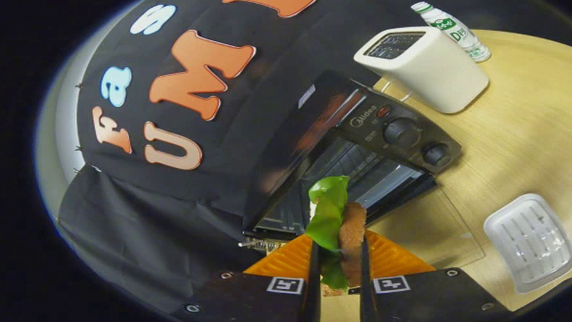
Operator: Please tell me the depth of the surface at x=403, y=266 as seen from the camera. (in m) No need to be exact.
Robot: 0.08
Operator: How far is the surface at x=407, y=121 beyond the surface at x=379, y=260 as seen from the camera (m)? No need to be exact.
Robot: 0.09
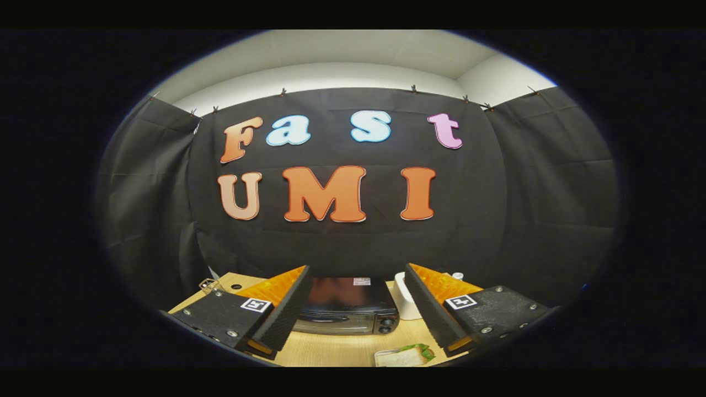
Operator: Please tell me the depth of the surface at x=314, y=264 as seen from the camera. (in m) No need to be exact.
Robot: 0.77
